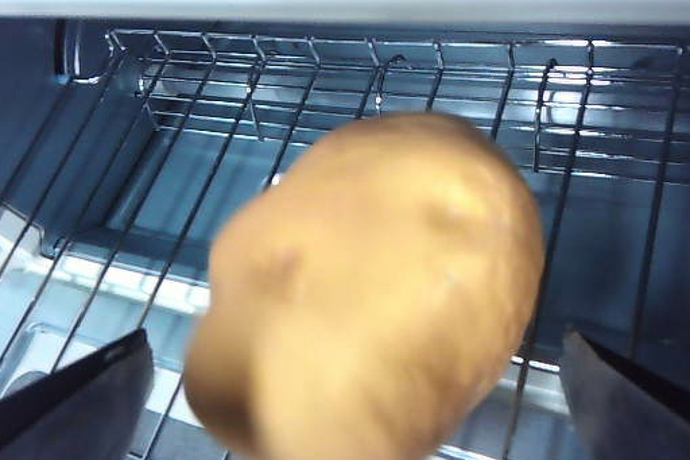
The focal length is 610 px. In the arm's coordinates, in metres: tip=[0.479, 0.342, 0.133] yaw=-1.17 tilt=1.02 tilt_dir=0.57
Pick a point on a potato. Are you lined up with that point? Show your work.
Potato: pixel (368, 298)
Going straight down, the gripper lands at: (356, 344)
Gap right in the picture ~ 0.011 m
Gap up in the picture ~ -0.009 m, after correcting for the viewing angle (in raw pixels, the point is above the landing spot)
Picture right, in the arm's axes = (cos(yaw), sin(yaw)) = (cos(-1.17), sin(-1.17)) = (0.390, -0.921)
Picture up, in the arm's axes = (-sin(yaw), cos(yaw)) = (0.921, 0.390)
Move = gap right * picture right + gap up * picture up = 0.011 * (0.390, -0.921) + (-0.009) * (0.921, 0.390) = (-0.004, -0.014) m
New position = tip + move = (0.479, 0.342) + (-0.004, -0.014) = (0.475, 0.328) m
Distance to move = sqrt((-0.004)**2 + (-0.014)**2) = 0.015 m
Lined up (within 0.02 m)? 0.015 < 0.02, so yes
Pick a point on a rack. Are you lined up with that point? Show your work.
Rack: pixel (318, 93)
Going straight down, the gripper lands at: (356, 344)
Gap right in the picture ~ -0.035 m
Gap up in the picture ~ 0.154 m
Picture right, in the arm's axes = (cos(yaw), sin(yaw)) = (cos(-1.17), sin(-1.17)) = (0.390, -0.921)
Picture up, in the arm's axes = (-sin(yaw), cos(yaw)) = (0.921, 0.390)
Move = gap right * picture right + gap up * picture up = -0.035 * (0.390, -0.921) + 0.154 * (0.921, 0.390) = (0.128, 0.092) m
New position = tip + move = (0.479, 0.342) + (0.128, 0.092) = (0.607, 0.434) m
Distance to move = sqrt(0.128**2 + 0.092**2) = 0.158 m
Lined up (within 0.02 m)? 0.158 >= 0.02, so no
